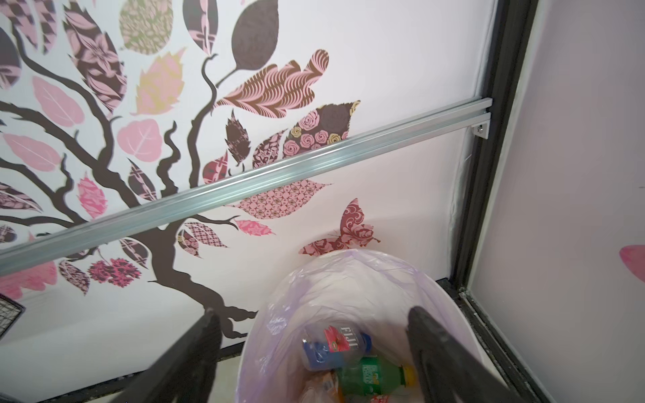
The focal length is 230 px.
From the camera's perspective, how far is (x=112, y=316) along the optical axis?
506 millimetres

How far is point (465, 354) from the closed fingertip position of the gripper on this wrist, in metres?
0.054

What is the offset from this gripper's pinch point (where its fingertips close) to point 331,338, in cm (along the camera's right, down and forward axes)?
(3.0, 16.7, 26.2)

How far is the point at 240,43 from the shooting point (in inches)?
11.02

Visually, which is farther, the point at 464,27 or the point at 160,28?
the point at 464,27

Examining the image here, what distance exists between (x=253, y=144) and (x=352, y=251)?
0.717 ft

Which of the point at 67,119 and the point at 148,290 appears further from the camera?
the point at 148,290

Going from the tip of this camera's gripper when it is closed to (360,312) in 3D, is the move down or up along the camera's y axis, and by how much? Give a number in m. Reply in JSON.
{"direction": "down", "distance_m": 0.145}

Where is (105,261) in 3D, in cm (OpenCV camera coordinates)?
(-39.4, 12.6, 43.0)

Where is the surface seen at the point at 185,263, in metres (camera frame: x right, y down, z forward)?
(-0.262, 0.140, 0.468)

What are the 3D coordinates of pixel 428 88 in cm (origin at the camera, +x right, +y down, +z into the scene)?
(17.7, -14.9, 34.7)

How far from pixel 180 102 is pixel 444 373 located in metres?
0.360

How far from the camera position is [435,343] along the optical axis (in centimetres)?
7.5

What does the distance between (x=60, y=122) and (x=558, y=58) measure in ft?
2.057

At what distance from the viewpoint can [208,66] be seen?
28.8cm

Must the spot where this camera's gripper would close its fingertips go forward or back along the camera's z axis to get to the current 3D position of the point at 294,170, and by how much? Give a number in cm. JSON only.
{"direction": "forward", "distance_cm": 25.6}

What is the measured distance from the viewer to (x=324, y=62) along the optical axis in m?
0.306

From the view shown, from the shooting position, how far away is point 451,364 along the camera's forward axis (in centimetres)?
6.7

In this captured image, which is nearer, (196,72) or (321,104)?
(196,72)

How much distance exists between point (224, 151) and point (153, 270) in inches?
11.90

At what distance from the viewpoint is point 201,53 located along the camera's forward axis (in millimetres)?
279

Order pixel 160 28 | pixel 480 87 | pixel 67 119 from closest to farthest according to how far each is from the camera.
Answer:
pixel 160 28
pixel 67 119
pixel 480 87

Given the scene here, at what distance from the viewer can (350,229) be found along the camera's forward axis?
498mm

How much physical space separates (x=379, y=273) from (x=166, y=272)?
42.7 cm

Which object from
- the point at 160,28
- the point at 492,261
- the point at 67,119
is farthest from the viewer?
the point at 492,261

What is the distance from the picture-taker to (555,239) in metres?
0.331

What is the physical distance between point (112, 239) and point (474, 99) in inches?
23.37
